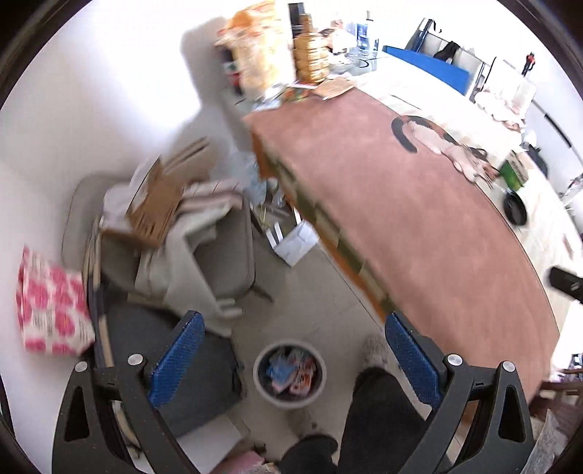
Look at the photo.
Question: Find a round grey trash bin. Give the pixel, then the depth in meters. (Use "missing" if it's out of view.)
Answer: <290, 376>, 0.70 meters

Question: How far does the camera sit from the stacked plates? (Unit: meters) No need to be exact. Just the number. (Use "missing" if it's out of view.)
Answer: missing

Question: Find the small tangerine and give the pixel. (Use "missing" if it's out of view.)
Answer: missing

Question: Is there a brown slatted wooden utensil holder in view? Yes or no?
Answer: No

